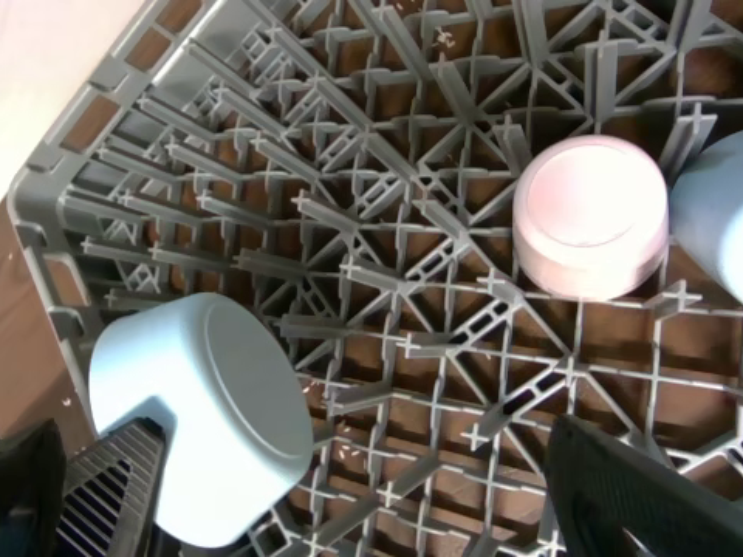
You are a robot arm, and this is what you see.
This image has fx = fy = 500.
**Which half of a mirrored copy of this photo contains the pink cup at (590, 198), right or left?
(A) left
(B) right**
A

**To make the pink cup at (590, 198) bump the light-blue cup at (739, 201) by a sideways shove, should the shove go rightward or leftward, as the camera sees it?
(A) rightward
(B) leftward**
A

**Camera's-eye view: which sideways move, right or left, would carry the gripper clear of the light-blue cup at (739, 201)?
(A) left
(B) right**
A

